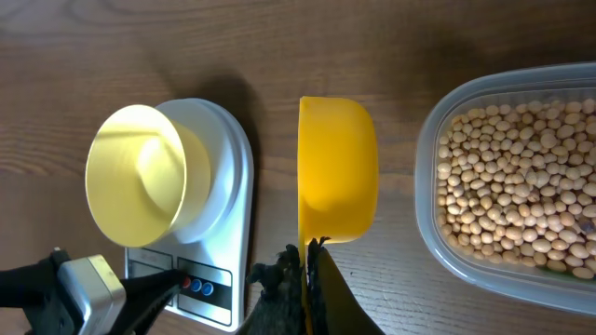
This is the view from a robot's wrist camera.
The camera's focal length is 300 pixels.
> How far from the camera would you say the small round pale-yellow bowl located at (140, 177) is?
0.300 meters.
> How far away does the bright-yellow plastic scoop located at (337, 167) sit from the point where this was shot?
0.101 meters.
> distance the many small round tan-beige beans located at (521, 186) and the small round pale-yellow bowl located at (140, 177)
0.311 meters.
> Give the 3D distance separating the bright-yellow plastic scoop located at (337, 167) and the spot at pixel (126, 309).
0.236 meters.
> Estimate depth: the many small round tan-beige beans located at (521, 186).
0.168 meters.
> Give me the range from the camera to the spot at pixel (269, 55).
0.301 meters.
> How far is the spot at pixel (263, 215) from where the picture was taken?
0.292 meters.
